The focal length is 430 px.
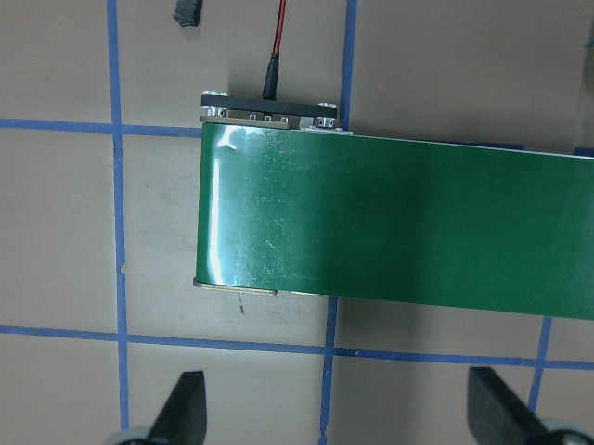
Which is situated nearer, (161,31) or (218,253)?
(218,253)

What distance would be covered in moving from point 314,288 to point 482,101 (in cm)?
25.5

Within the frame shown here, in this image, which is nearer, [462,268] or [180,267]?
[462,268]

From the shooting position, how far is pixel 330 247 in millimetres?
399

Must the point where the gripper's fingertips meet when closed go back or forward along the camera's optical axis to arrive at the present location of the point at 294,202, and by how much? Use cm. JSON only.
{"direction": "forward", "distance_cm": 23.2}

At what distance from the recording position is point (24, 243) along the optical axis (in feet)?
1.585

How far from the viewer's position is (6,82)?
449 mm

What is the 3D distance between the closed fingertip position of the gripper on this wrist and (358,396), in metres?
0.380

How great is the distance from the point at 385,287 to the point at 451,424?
0.230 m

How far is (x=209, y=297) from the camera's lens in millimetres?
489

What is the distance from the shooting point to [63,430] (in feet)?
1.732

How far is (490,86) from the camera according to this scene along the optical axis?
17.12 inches

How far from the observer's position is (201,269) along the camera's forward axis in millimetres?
406

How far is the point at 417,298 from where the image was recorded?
40.3 cm

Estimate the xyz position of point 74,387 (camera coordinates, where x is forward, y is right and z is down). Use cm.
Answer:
(51.6, -27.0, 19.6)

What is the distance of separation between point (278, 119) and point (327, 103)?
0.070 metres

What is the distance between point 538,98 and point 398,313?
10.55 inches

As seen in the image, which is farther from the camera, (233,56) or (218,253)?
(233,56)

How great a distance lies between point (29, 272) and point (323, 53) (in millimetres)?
406

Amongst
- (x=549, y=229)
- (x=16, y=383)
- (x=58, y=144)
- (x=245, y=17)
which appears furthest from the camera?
(x=16, y=383)

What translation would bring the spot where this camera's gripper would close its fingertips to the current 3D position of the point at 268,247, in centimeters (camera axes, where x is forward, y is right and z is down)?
(24.0, -4.1, -3.5)

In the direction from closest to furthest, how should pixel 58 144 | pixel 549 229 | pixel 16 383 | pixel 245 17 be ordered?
pixel 549 229 → pixel 245 17 → pixel 58 144 → pixel 16 383

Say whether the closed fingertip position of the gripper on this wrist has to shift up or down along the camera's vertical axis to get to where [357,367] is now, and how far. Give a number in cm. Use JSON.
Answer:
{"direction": "down", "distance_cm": 10.9}

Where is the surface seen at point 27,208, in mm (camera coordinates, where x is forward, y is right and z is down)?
(475, -301, -18)

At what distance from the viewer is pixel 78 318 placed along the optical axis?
49.9 cm

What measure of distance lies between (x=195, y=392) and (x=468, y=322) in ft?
1.376

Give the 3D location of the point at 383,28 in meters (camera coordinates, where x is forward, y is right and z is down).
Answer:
(0.427, 0.084, -0.195)
